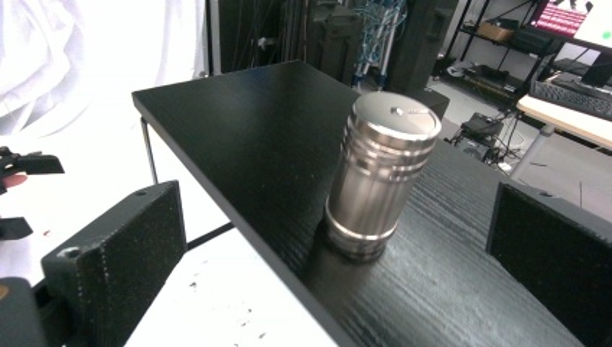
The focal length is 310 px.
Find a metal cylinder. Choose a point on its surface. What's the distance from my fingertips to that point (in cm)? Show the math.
Where the fingertips would meet: pixel (330, 190), depth ~ 11.2 cm
Metal cylinder: pixel (378, 177), depth ~ 13.9 cm
Ahead = object depth - fingertip depth = 13.9 - 11.2 = 2.7 cm
Right of the fingertips ~ 2.3 cm
Down from the fingertips ~ -0.5 cm
Distance = sqrt(ahead**2 + right**2 + down**2) = sqrt(2.7**2 + 2.3**2 + (-0.5)**2) = 3.6 cm
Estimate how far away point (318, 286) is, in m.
0.156
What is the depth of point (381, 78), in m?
2.438
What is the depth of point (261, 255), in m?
0.178
